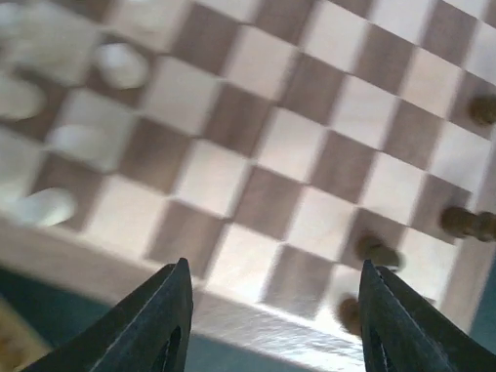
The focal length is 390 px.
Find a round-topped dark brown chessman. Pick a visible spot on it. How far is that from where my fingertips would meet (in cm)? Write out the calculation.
Where the fingertips would meet: at (277, 285), depth ≈ 9.6 cm
Round-topped dark brown chessman: at (348, 313), depth ≈ 18.9 cm
Forward = object depth - fingertip depth = 18.9 - 9.6 = 9.3 cm
Right of the fingertips ≈ 3.6 cm
Down from the fingertips ≈ 4.7 cm
Total distance = √(forward² + right² + down²) = √(9.3² + 3.6² + 4.7²) = 11.0 cm
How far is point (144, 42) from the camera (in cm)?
17.7
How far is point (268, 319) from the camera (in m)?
0.183
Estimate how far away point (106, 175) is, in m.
0.172
